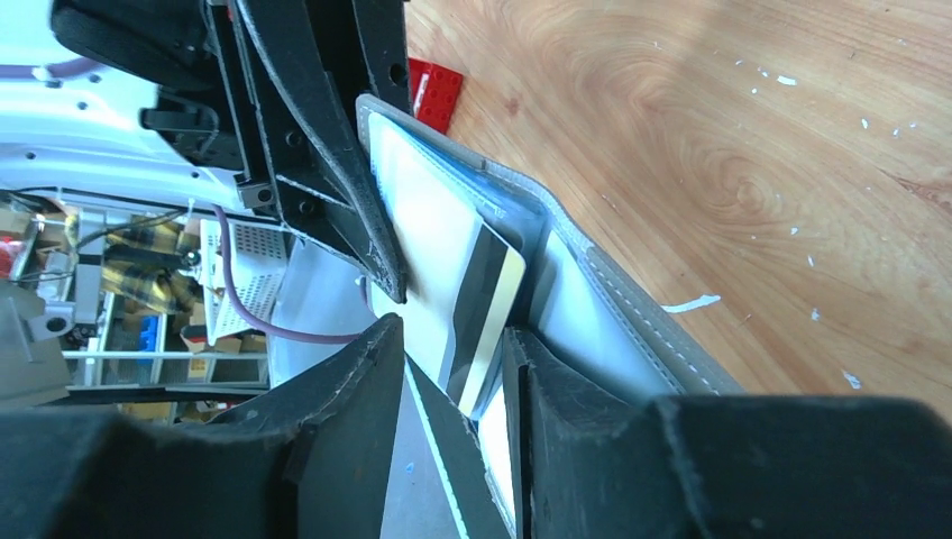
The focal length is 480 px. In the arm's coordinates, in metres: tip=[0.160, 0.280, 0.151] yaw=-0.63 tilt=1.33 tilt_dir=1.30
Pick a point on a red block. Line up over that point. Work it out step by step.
Red block: pixel (435, 81)
Spot straight below the gripper: (456, 325)
Offset right in the image ≈ -0.194 m
Offset up in the image ≈ 0.248 m
Image right, in the arm's axes = (cos(yaw), sin(yaw)) = (cos(-0.63), sin(-0.63)) = (0.808, -0.589)
Image up, in the arm's axes = (-sin(yaw), cos(yaw)) = (0.589, 0.808)
Move = offset right × image right + offset up × image up = -0.194 × (0.808, -0.589) + 0.248 × (0.589, 0.808) = (-0.011, 0.315) m
Goal = tip + move = (0.160, 0.280) + (-0.011, 0.315) = (0.149, 0.595) m
Distance to move = √((-0.011)² + 0.315²) = 0.315 m
Already lined up (within 0.02 m)? 0.315 ≥ 0.02, so no
